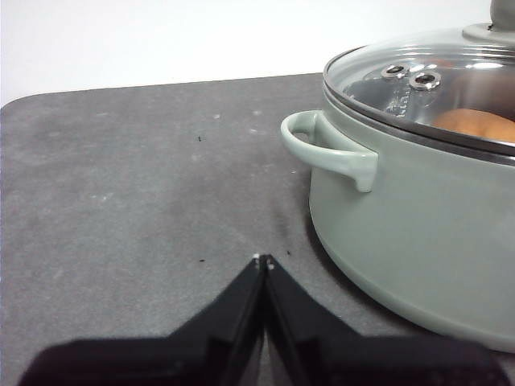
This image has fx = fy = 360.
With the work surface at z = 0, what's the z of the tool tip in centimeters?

Around 11.9 cm.

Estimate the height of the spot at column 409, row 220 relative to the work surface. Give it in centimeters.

Around 9.3 cm.

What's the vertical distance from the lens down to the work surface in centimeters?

Around 21.4 cm.

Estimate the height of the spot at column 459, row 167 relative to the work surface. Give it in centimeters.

Around 13.0 cm.

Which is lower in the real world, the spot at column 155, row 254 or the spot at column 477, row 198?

The spot at column 155, row 254.

